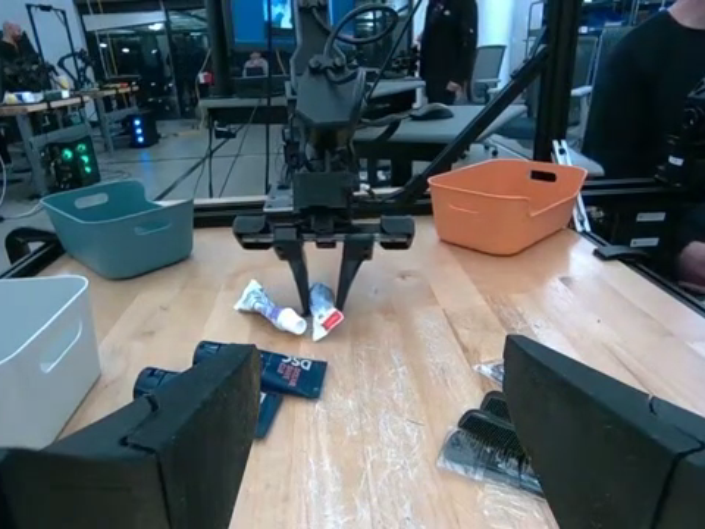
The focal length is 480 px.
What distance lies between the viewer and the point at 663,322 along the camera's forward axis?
1.435ft

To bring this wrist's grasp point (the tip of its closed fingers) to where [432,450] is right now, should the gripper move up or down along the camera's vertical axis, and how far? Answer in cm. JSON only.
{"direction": "down", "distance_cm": 9.9}

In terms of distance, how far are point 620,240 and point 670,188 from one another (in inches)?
4.29

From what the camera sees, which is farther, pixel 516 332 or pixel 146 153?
pixel 146 153

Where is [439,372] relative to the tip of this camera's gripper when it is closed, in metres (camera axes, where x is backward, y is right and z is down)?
(-0.271, 0.063, 0.066)

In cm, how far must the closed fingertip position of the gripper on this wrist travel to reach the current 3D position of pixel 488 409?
25.5

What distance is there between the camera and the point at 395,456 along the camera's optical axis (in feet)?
0.988

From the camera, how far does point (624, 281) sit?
0.515 metres

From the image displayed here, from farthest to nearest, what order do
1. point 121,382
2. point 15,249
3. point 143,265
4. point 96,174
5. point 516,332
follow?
1. point 96,174
2. point 15,249
3. point 143,265
4. point 516,332
5. point 121,382

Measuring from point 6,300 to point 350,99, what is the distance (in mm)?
335

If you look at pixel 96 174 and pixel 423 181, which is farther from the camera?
pixel 96 174

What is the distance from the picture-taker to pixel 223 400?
0.262 ft

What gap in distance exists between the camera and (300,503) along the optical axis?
0.885ft

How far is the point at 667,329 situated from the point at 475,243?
0.749 ft

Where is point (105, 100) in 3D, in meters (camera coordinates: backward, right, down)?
(-4.102, -2.184, -1.444)

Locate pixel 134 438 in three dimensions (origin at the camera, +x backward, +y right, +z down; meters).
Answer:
(-0.060, -0.028, 0.023)

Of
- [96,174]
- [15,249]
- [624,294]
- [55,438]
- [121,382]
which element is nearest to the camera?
[55,438]

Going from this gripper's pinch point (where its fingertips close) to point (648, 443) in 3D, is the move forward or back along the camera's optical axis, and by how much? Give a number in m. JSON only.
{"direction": "back", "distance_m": 0.046}

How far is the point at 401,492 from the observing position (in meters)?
0.275

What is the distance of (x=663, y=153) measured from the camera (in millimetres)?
836

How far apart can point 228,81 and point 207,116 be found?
14.2 centimetres

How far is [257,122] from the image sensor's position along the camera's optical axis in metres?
1.293

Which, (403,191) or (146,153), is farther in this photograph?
(146,153)

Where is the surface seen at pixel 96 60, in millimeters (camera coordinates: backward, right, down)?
(-3928, -2169, -1720)

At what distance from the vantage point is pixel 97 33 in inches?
152.98

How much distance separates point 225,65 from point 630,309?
3.666 ft

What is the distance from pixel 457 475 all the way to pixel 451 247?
37.4cm
